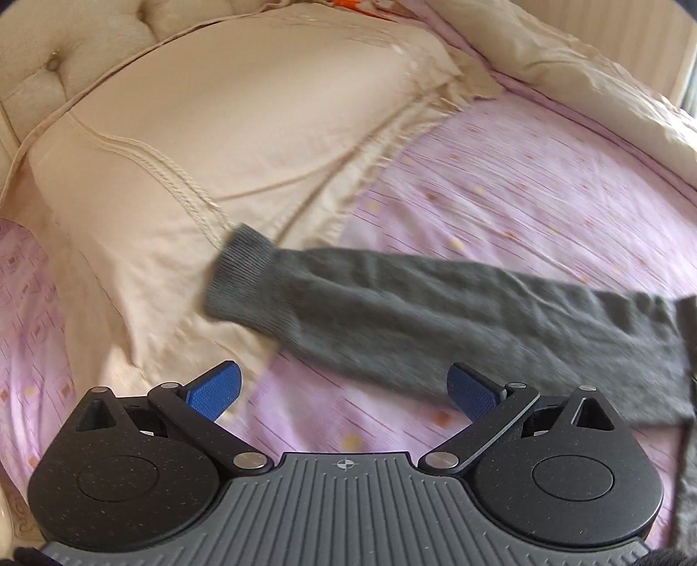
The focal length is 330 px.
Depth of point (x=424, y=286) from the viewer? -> 23.2 centimeters
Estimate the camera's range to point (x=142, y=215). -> 17.5 centimeters
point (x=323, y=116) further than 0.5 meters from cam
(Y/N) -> N
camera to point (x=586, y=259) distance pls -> 24.9 centimeters
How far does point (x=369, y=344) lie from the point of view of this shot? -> 20.9 centimeters
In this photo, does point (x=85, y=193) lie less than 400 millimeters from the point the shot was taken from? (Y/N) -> Y
